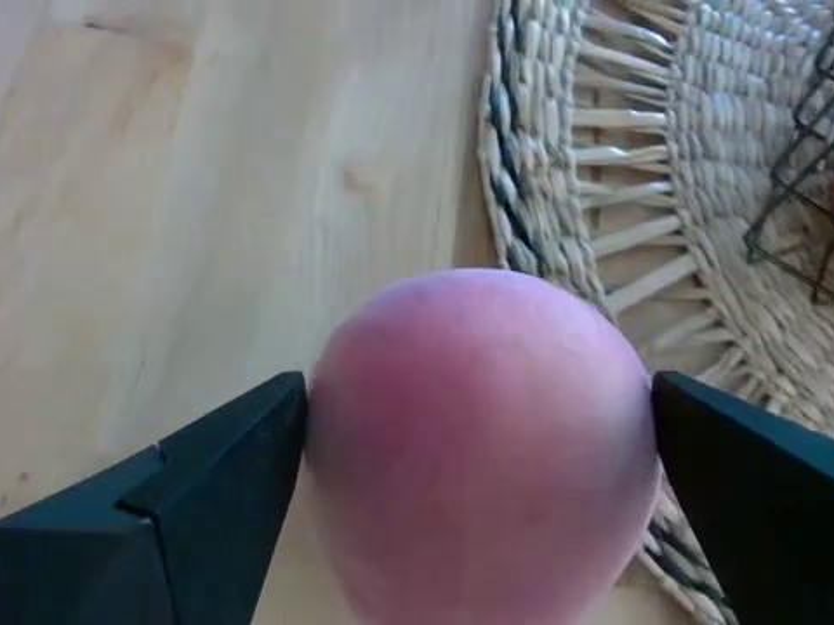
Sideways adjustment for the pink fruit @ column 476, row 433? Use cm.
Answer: 0.5 centimeters to the left
